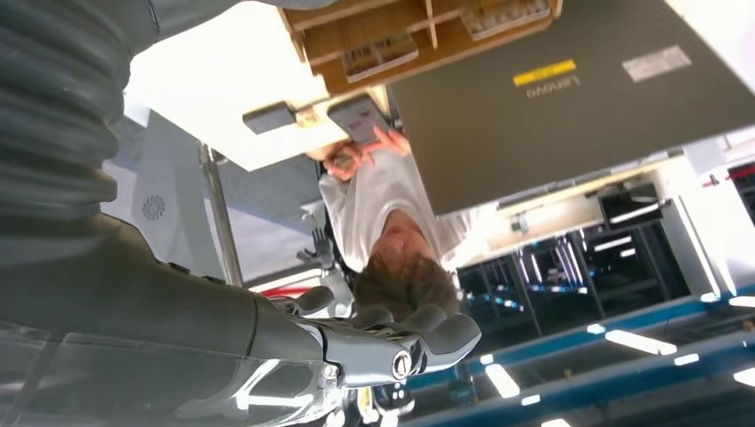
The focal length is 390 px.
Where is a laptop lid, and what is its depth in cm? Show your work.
Location: (578, 98)
Opposite edges: (408, 136), (708, 48)
Size in pixels = √((708 − 408)² + (136 − 48)²) = 313 px
Actual size ≈ 33.3 cm
Depth = focal length × actual size ÷ size in pixels = 390 × 33.3 ÷ 313 = 41.5 cm
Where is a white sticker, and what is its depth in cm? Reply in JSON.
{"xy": [656, 64], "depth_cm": 41.0}
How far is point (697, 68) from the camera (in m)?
0.400
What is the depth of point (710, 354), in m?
3.254
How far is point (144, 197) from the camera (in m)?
1.406
